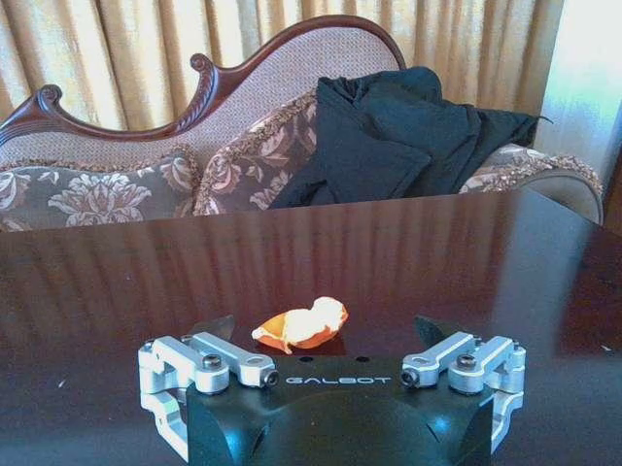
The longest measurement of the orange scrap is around 0.05 metres.
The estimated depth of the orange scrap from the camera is 0.22 metres.
